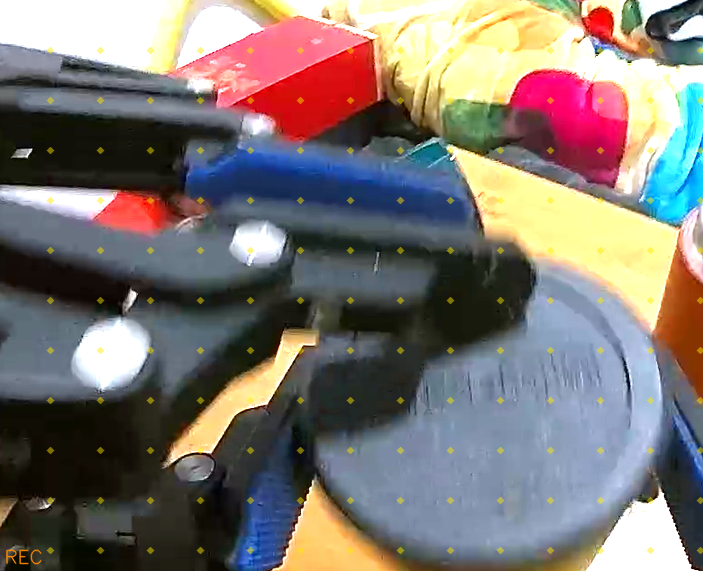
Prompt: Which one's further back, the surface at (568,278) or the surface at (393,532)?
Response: surface at (568,278)

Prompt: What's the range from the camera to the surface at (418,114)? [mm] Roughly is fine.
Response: 639

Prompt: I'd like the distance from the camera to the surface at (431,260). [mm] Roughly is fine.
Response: 86

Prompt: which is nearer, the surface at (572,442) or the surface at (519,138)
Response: surface at (572,442)

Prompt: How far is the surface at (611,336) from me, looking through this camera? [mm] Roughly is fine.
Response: 88

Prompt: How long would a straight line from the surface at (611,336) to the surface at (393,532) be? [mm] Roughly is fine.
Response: 49

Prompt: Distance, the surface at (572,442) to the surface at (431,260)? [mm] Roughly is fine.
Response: 36

